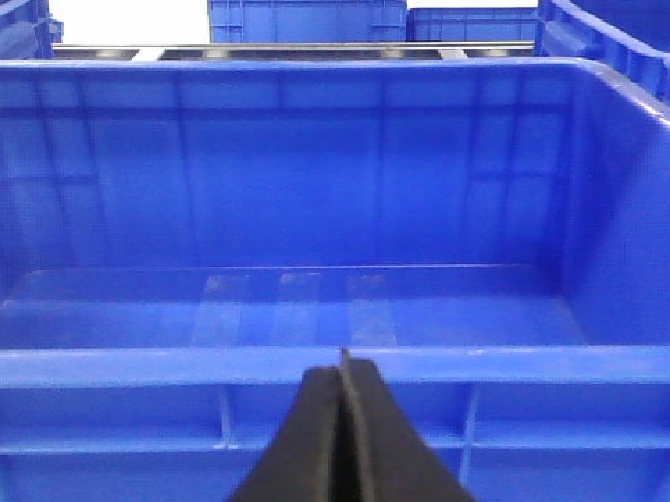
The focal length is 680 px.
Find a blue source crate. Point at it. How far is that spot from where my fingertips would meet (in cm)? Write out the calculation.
Where the fingertips would meet: pixel (345, 415), depth ≈ 11.7 cm
Blue source crate: pixel (256, 14), depth ≈ 148.8 cm
Forward = object depth − fingertip depth = 148.8 − 11.7 = 137.1 cm
Right of the fingertips ≈ -15.8 cm
Down from the fingertips ≈ -49.3 cm
Straight-line distance = √(forward² + right² + down²) = √(137.1² + (-15.8)² + (-49.3)²) = 146.5 cm
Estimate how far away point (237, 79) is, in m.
0.457
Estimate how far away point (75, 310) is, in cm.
48.2
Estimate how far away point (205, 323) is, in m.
0.474
